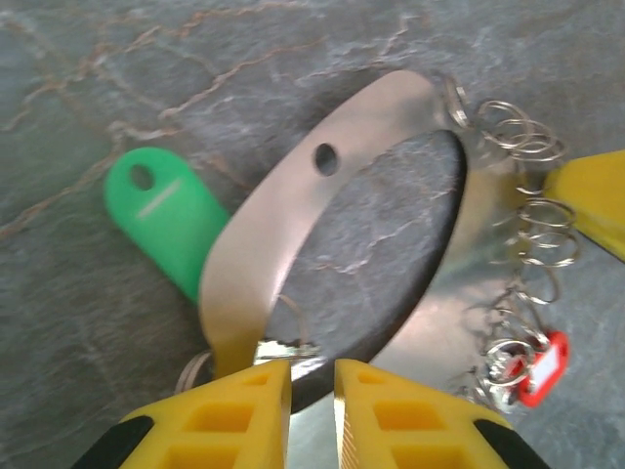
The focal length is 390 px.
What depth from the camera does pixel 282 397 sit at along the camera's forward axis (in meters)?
0.078

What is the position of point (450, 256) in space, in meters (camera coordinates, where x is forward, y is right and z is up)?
(0.147, 0.055, -0.008)

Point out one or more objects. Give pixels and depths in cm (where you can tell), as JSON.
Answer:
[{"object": "flat silvery oval band", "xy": [294, 209]}, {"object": "green tag", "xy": [161, 220], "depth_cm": 8.7}]

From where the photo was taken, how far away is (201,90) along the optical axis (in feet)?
0.325

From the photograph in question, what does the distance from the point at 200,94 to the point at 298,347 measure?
0.076m

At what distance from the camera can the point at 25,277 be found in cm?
8.0

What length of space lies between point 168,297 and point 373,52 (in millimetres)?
102

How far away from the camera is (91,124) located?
0.086m

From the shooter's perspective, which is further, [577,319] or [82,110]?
[577,319]

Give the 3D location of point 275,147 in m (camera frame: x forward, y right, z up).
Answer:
(0.110, -0.009, 0.025)

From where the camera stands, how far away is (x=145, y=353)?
0.092m

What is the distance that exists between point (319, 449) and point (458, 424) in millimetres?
68

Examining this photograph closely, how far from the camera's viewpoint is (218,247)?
0.294 ft

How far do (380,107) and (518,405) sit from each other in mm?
147

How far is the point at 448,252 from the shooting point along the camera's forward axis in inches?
5.77

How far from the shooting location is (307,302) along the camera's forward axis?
116 mm

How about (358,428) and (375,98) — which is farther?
(375,98)
